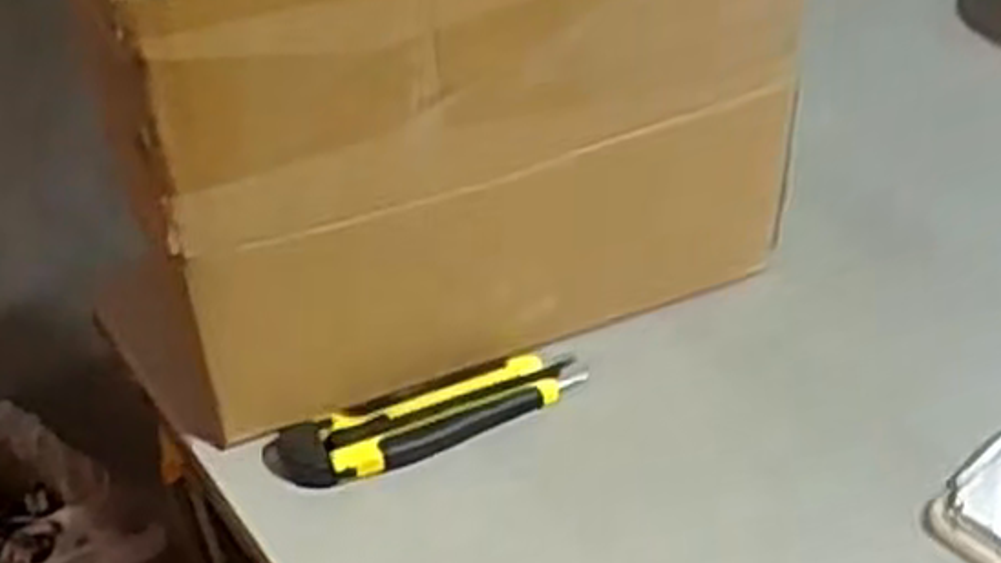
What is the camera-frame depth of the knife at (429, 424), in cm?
68.8
